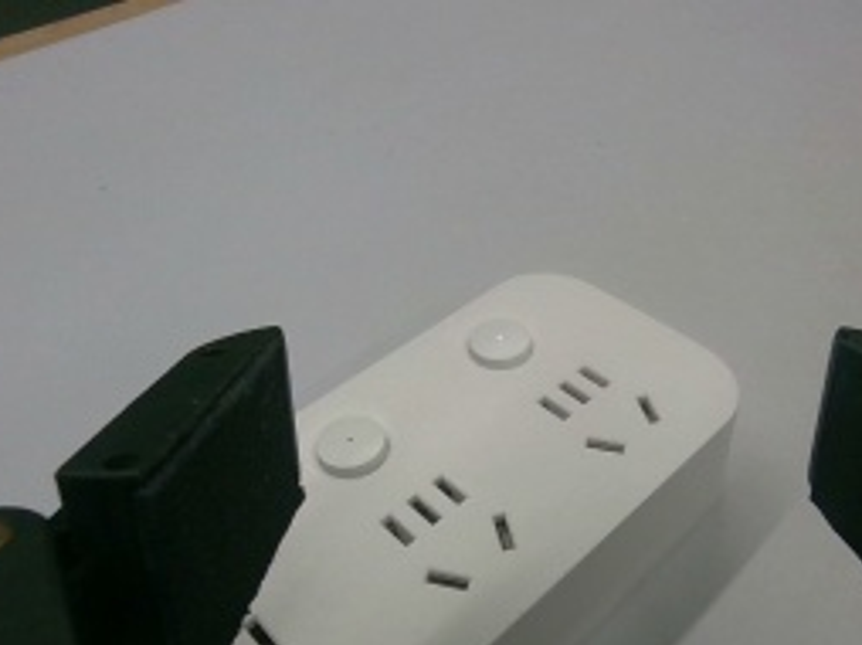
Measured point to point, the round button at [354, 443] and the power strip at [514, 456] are 1.3 in apart.
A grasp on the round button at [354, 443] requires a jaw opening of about 0.6 in.
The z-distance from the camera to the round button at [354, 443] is 5.9 in.
